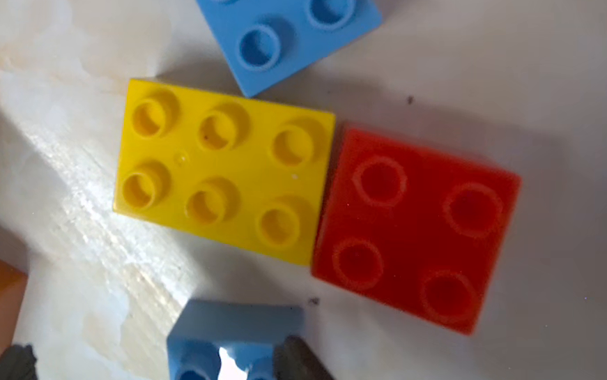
**Does the camera see the surface at <313, 48> at a greater distance than the surface at <54, 116>?**
No

**Does the camera see the surface at <281, 42> at a greater distance than the surface at <19, 307>?**
No

**What is the distance between the camera and the yellow brick at <223, 170>?**
0.109 m

**Estimate depth: the surface at <476, 50>.**
0.122 m

**Give the depth of the surface at <229, 210> relative to the camera.**
0.110 m

**Depth to the surface at <85, 17>, please.**
0.123 m

**Measure how far the surface at <54, 116> and the yellow brick at <223, 170> are from each other.**
0.062 m

